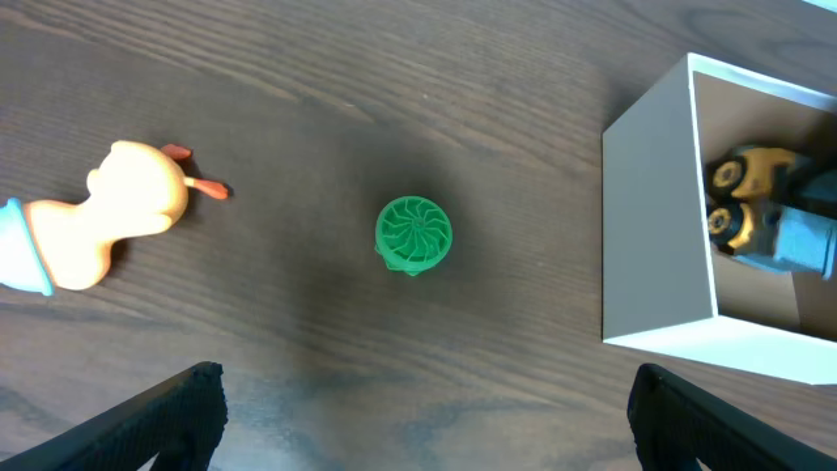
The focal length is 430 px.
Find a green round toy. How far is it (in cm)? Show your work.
Position in the image: (413, 233)
Endpoints: (413, 196), (413, 275)
Size in pixels = 275 - 196 = 79 px
Actual size: about 5.3 cm
Depth = focal length * actual size / size in pixels = 430 * 5.3 / 79 = 28.8 cm
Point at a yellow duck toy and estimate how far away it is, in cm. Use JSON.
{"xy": [59, 236], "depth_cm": 22.6}
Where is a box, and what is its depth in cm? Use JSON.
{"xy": [699, 308], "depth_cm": 23.6}
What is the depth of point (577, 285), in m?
0.324
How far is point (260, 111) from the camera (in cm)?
31.8
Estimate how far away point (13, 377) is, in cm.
23.2
